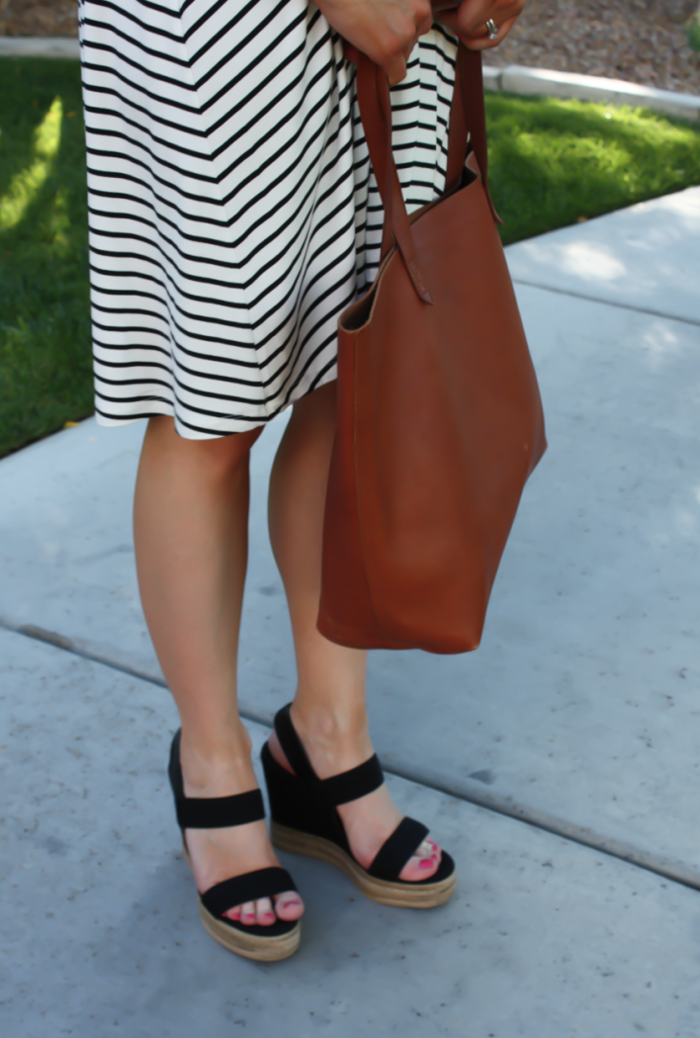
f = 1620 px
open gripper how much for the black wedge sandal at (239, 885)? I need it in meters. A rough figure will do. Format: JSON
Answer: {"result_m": 0.1}
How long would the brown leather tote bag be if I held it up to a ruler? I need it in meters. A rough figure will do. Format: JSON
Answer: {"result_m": 0.6}
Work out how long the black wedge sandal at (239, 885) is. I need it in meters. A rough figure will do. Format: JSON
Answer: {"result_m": 0.3}
